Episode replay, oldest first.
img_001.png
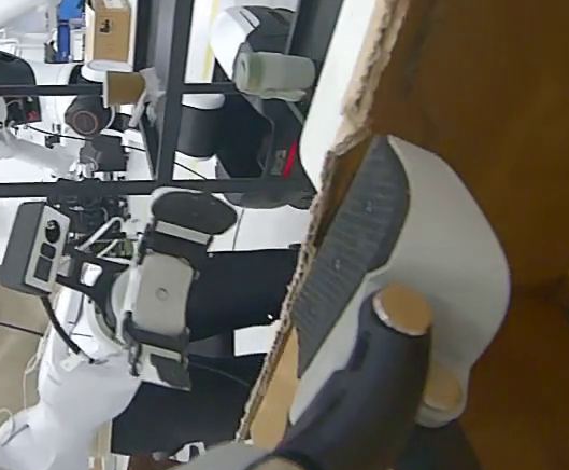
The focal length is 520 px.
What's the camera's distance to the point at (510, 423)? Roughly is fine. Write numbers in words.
twenty-nine centimetres

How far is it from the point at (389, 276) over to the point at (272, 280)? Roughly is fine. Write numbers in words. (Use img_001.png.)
ninety-five centimetres

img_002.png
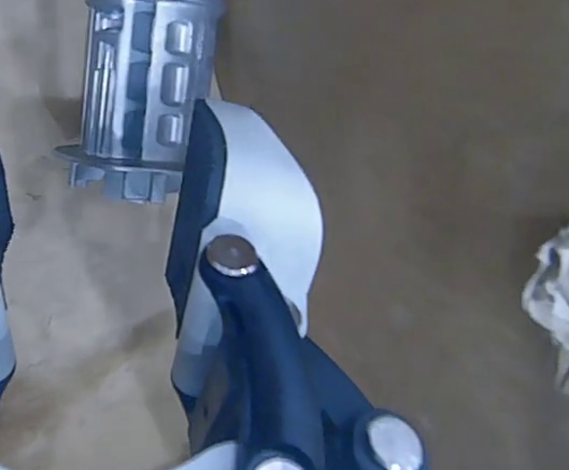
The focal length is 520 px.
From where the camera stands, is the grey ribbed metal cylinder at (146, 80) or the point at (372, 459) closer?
the point at (372, 459)

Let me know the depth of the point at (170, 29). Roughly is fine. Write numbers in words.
fifteen centimetres

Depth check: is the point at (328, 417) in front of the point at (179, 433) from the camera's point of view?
yes

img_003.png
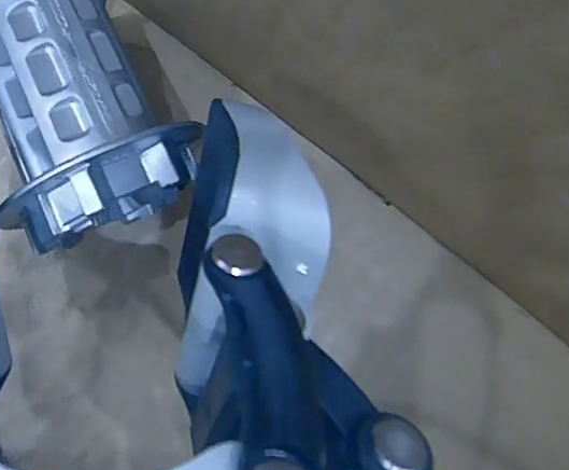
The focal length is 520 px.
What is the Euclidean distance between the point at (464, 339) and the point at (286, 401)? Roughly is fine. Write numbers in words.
twelve centimetres

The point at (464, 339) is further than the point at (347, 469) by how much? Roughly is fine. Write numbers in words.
ten centimetres

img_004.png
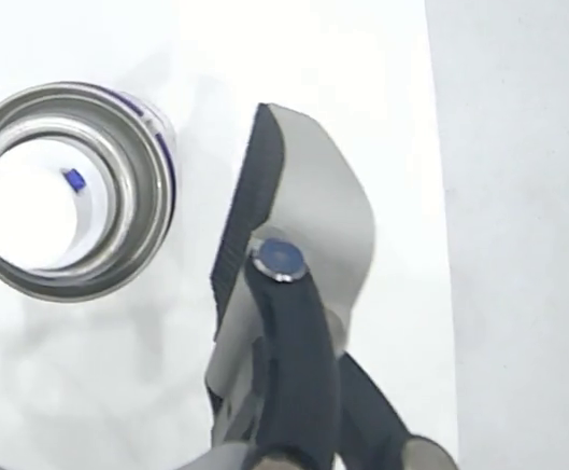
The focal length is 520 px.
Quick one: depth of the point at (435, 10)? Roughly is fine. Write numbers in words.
seventy-four centimetres

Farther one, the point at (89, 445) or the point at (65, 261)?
the point at (89, 445)

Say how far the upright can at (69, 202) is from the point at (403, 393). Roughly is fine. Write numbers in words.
seventeen centimetres

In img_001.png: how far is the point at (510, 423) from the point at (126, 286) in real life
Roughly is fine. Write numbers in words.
twenty-four centimetres

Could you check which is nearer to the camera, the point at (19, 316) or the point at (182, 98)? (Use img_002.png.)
the point at (182, 98)

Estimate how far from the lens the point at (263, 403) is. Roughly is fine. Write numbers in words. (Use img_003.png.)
eight centimetres

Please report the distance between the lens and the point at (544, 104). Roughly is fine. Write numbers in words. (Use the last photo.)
eighty centimetres

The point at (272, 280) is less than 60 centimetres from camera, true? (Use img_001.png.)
no

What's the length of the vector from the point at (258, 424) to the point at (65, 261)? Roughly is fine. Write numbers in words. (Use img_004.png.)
four centimetres

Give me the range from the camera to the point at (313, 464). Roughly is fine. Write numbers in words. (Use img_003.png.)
eight centimetres

